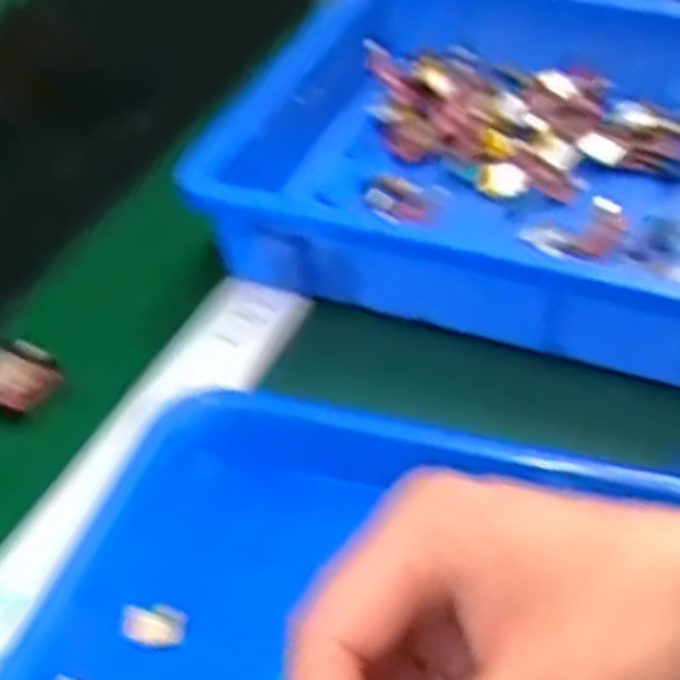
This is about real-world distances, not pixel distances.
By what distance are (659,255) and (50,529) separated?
1.008 feet

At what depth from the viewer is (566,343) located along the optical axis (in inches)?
20.05

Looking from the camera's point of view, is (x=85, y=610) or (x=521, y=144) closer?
(x=85, y=610)

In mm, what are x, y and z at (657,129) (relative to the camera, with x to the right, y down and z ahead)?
(177, -117, 631)

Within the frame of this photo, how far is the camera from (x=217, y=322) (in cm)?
55.8

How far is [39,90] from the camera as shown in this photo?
133.2 centimetres

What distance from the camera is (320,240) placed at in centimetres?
52.6

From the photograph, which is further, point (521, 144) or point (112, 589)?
point (521, 144)

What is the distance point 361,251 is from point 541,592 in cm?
28.6

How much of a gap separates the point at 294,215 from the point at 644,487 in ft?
0.659

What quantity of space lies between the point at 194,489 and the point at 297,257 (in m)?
0.133

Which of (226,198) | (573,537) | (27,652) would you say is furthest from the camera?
(226,198)

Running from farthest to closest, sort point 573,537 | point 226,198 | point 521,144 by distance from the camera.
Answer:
point 521,144, point 226,198, point 573,537

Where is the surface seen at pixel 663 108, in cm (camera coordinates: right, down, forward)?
(18.4, -13.1, 64.5)

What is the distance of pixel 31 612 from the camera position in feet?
1.445

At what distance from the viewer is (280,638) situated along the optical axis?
43.0 centimetres

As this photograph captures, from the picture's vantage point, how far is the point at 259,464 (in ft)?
1.541

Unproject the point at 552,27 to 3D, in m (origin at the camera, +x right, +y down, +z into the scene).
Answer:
(0.122, -0.176, 0.654)

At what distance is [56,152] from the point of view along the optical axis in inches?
54.53

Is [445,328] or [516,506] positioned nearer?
[516,506]

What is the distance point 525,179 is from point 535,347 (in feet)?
0.405

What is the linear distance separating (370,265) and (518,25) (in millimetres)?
217

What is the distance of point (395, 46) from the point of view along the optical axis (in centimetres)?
66.6
